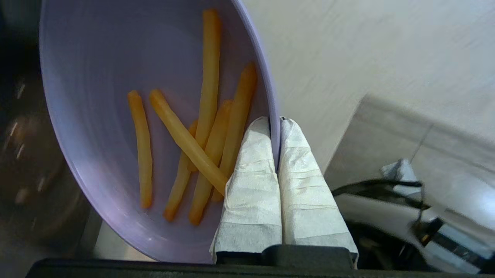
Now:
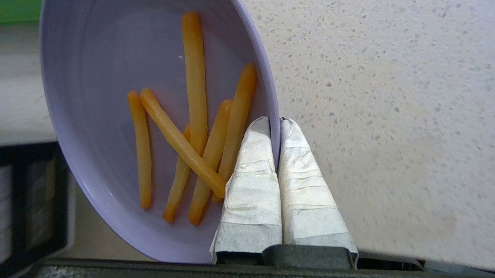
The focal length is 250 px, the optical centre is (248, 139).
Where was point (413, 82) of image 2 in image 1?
out of view
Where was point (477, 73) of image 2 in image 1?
out of view
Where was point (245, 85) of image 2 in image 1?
moved
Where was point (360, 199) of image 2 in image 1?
[399, 63]
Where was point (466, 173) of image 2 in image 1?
out of view
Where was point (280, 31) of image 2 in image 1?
out of view
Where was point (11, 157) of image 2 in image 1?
out of view
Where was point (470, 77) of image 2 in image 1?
out of view
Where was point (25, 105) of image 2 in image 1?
out of view
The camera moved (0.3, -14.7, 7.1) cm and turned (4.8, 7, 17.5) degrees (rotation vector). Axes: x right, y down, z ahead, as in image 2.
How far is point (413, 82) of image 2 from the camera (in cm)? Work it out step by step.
Same point in image 1: out of view, so can't triangulate
Depth ≈ 19.8 cm
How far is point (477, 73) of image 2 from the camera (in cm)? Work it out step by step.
Same point in image 1: out of view, so can't triangulate
Depth ≈ 19.1 cm
